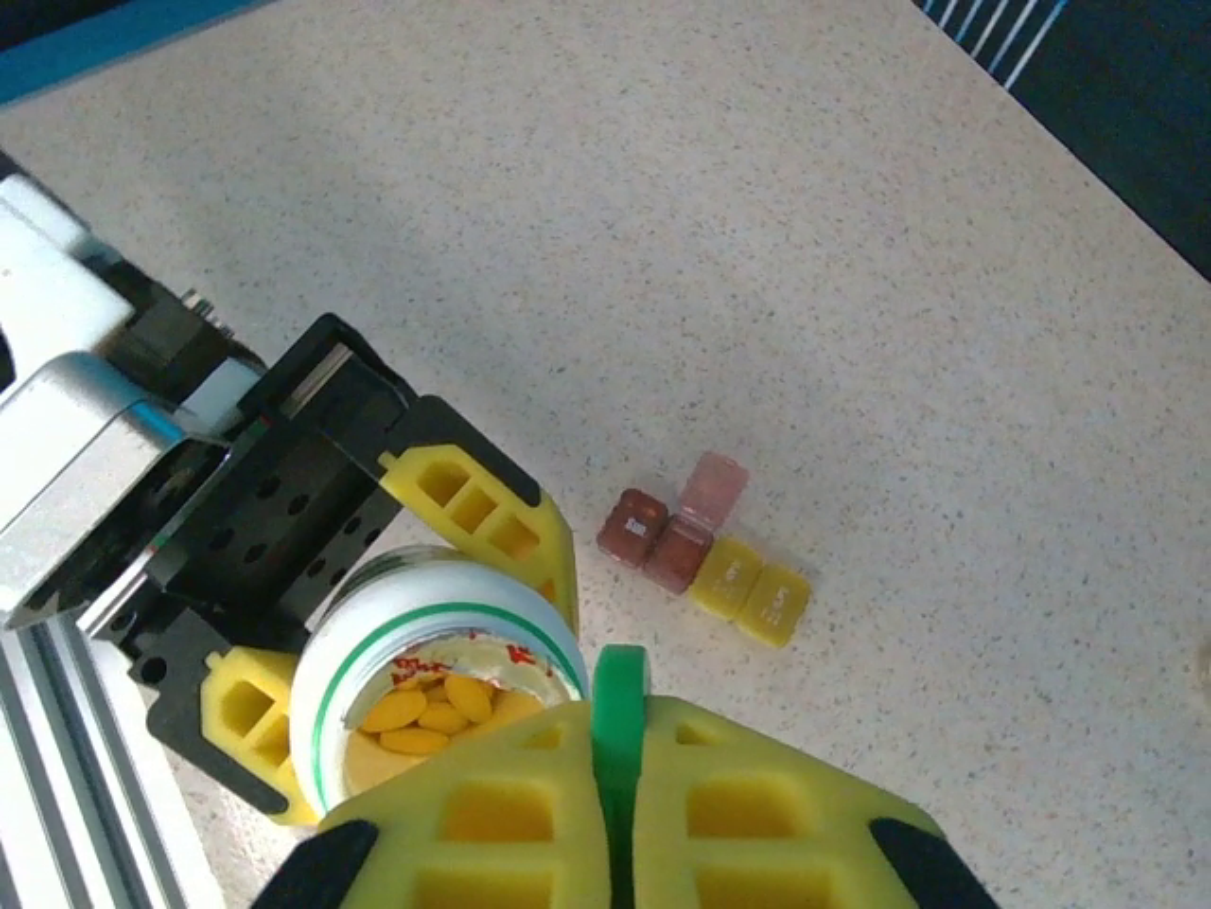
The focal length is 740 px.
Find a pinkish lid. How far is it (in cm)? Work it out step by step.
Position in the image: (716, 483)
Opposite edges: (696, 522), (730, 459)
Size in the image = sqrt((730 - 696)**2 + (522 - 459)**2) = 72 px
Real size ~ 4.0 cm
Distance = focal length * real size / size in the image = 740 * 4.0 / 72 = 41.1 cm
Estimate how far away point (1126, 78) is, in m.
0.48
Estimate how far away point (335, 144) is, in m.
0.53
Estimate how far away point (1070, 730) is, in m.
0.40
